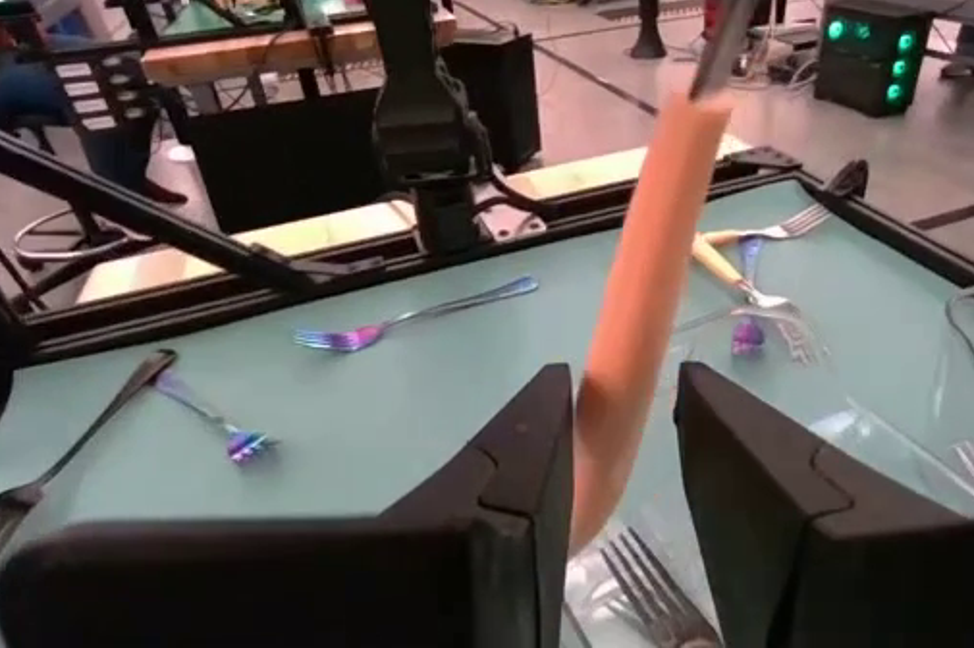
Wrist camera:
Q1. Please report the left/right offset of the dark metal fork at [652, 589] from the gripper.
A1. Right by 1.3in

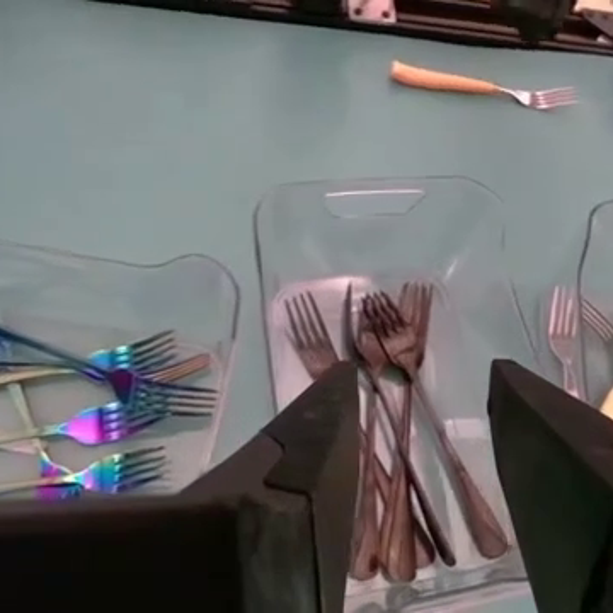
Q2. Please report the left/right offset of the iridescent fork at [116, 475] from the gripper.
A2. Left by 6.7in

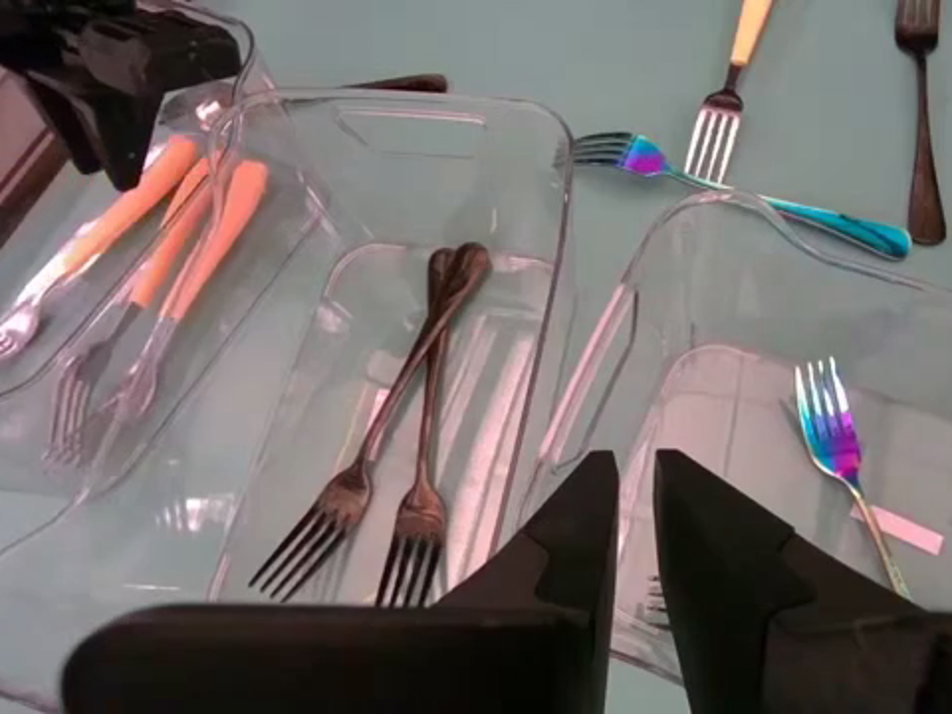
Q3. Please report the left/right offset of the dark metal fork at [417, 542] from the gripper.
A3. Left by 3.3in

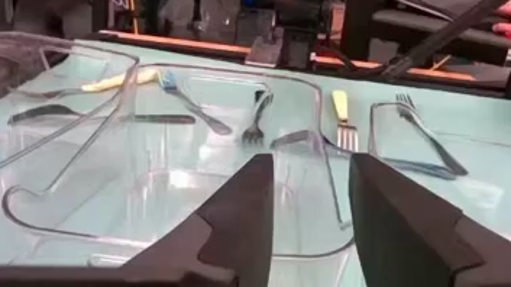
Q4. Please report the left/right offset of the dark fork at [254, 136] from the gripper.
A4. Left by 1.0in

